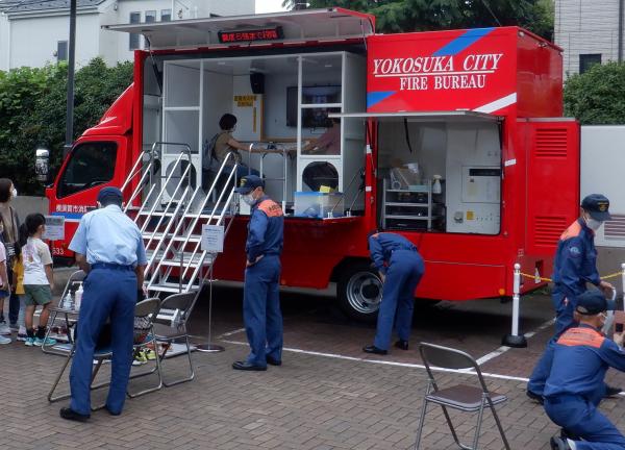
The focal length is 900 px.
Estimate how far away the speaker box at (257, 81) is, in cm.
1315.6
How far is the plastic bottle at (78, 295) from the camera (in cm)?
864.8
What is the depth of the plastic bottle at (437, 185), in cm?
1107.0
